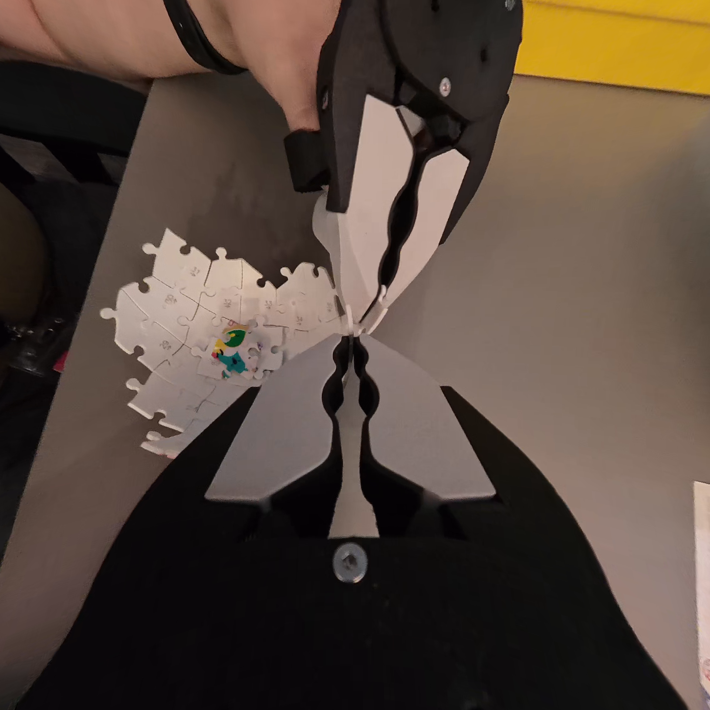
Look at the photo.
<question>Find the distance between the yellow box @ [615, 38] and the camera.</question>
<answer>Close to 242 mm.</answer>
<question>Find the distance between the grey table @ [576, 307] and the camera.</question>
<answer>Close to 229 mm.</answer>
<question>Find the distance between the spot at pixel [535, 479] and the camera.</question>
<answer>Close to 68 mm.</answer>
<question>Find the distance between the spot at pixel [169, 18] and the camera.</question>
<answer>Close to 182 mm.</answer>
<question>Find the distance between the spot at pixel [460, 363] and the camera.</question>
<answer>Close to 209 mm.</answer>
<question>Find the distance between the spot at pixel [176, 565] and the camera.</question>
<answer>Close to 53 mm.</answer>
